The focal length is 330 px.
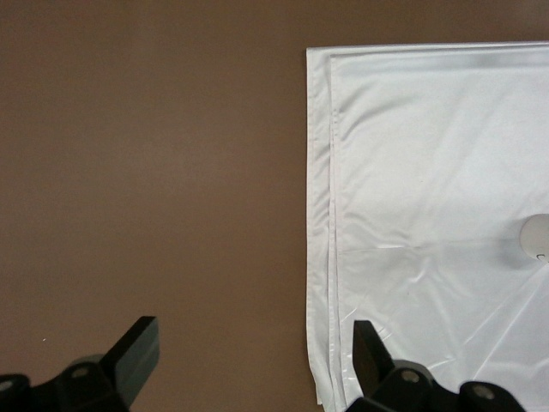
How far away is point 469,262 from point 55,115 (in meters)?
0.822

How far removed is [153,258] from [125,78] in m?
0.337

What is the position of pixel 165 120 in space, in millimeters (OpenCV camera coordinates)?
(-206, -164, 609)

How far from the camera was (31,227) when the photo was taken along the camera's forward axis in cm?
62.9

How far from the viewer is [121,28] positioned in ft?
1.954

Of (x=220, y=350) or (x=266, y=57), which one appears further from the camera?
(x=220, y=350)

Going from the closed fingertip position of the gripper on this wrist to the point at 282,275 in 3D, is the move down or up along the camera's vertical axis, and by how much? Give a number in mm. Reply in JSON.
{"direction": "down", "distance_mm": 63}

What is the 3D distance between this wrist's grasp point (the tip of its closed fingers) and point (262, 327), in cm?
50.5

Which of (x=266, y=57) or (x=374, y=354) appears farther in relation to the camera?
(x=266, y=57)

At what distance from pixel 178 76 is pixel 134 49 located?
9.4cm

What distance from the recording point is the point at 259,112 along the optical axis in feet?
1.987

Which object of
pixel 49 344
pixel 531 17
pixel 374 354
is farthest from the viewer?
pixel 49 344

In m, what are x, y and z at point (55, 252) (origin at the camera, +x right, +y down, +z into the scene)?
(-0.426, 0.083, 0.633)

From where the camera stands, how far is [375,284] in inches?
24.80

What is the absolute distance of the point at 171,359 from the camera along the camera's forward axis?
0.649m

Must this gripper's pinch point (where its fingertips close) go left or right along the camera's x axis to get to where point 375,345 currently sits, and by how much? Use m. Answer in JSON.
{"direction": "right", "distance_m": 0.048}

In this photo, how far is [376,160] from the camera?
23.97 inches

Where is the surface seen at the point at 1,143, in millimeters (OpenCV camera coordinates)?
(-515, -123, 616)

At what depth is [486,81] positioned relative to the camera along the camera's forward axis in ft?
1.945

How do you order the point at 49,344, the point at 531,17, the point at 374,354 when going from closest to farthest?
1. the point at 374,354
2. the point at 531,17
3. the point at 49,344

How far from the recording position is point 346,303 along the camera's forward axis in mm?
634

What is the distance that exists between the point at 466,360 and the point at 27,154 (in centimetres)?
92.5

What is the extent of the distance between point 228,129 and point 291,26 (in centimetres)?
21.5

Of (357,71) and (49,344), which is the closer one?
(357,71)

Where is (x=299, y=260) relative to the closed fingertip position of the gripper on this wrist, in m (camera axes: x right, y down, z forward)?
(0.053, 0.034, 0.464)

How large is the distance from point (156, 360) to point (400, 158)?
560 millimetres

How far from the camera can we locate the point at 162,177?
0.619m
